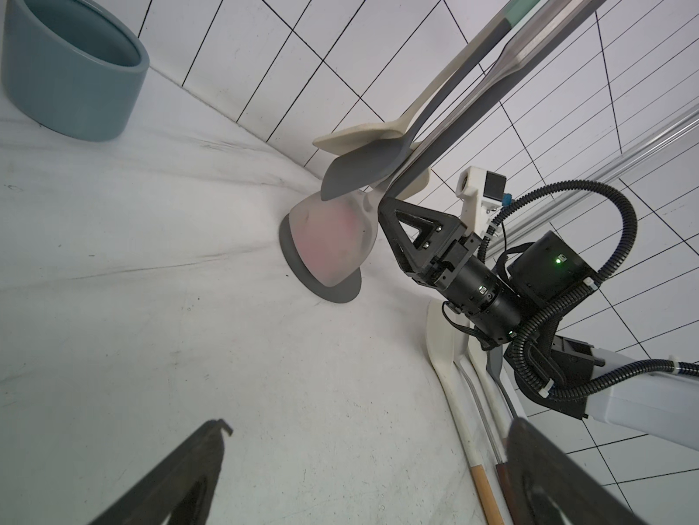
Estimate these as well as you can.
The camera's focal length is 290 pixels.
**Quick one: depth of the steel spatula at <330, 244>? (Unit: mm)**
336 millimeters

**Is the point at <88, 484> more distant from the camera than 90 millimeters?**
yes

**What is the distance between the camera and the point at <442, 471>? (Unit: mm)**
356 millimeters

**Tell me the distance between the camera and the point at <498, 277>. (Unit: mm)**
327 millimeters

